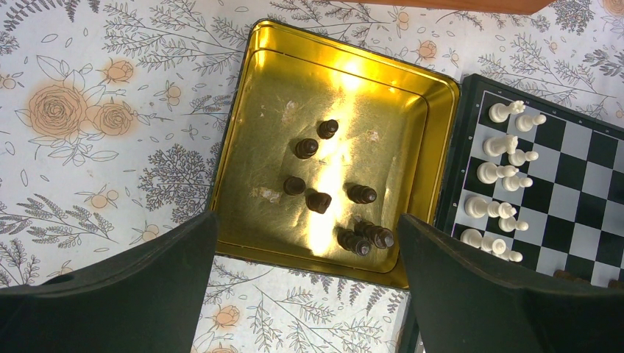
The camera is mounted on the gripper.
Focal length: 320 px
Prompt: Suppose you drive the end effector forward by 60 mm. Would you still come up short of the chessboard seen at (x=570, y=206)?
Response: yes

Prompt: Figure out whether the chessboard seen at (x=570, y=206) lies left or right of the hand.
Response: right

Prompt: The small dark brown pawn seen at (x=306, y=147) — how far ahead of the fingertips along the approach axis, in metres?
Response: 0.105 m

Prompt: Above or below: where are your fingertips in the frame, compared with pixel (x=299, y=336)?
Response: above

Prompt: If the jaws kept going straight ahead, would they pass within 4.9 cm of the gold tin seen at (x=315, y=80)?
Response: yes

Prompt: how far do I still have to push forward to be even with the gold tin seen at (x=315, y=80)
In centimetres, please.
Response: 16.2 cm

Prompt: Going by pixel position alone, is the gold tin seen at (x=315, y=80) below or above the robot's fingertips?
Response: above

